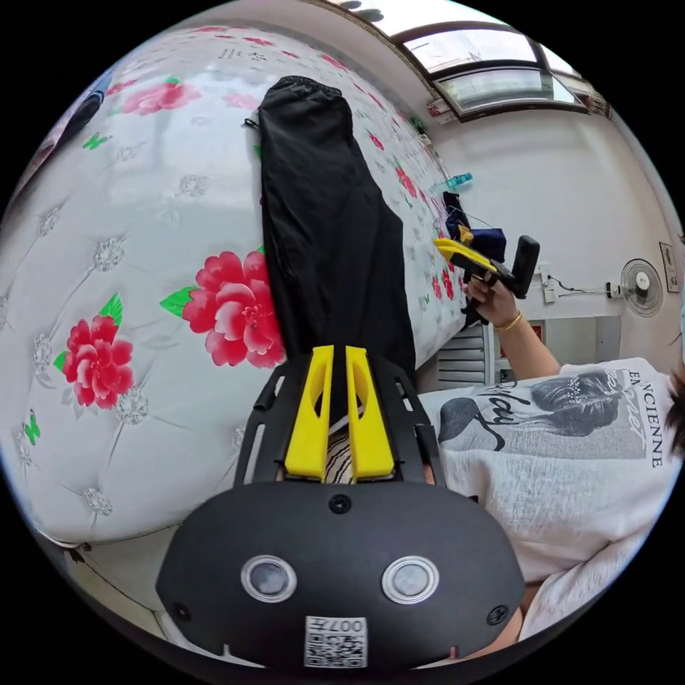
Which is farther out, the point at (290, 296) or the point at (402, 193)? My answer is the point at (402, 193).
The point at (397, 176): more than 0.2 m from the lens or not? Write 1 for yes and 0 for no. 1
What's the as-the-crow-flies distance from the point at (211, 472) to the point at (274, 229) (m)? 0.241 m
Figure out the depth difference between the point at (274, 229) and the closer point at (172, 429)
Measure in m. Around 0.061 m, I think.
